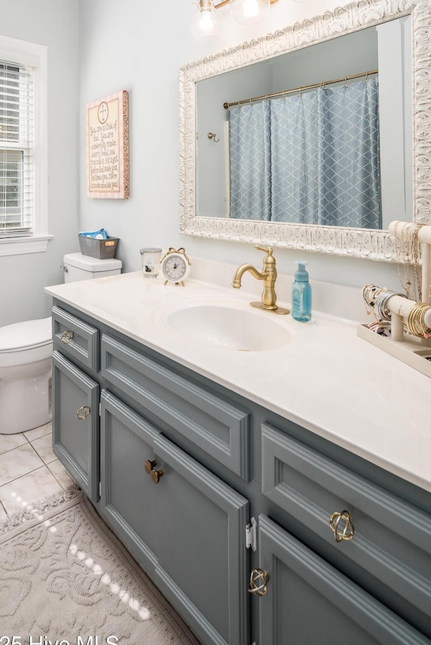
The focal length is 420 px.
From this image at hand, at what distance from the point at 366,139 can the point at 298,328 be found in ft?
1.97

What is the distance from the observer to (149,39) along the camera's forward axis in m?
2.01

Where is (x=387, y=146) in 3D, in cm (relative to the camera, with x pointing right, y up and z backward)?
(49, 51, -118)

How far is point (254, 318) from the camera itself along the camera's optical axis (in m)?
1.43

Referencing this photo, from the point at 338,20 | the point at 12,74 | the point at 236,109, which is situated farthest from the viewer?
the point at 12,74

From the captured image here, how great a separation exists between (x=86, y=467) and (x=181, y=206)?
46.0 inches

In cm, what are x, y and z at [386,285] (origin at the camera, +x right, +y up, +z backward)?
(51, 11, -126)

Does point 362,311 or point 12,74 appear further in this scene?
point 12,74

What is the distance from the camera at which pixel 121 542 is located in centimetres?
157

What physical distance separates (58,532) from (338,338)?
129 cm

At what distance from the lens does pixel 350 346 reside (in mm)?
1118

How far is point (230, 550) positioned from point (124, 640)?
57cm

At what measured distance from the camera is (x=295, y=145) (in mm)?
1408

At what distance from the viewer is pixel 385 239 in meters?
1.21

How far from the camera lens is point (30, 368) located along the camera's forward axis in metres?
2.21

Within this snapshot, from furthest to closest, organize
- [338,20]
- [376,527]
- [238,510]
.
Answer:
[338,20], [238,510], [376,527]

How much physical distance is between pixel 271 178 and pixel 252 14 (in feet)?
1.82

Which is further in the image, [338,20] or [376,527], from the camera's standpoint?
[338,20]

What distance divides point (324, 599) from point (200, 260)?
4.48 ft

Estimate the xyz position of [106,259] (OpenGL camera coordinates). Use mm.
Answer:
(-638, 377, -2430)

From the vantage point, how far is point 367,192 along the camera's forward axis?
1.24 m

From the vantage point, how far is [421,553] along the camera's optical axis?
635mm
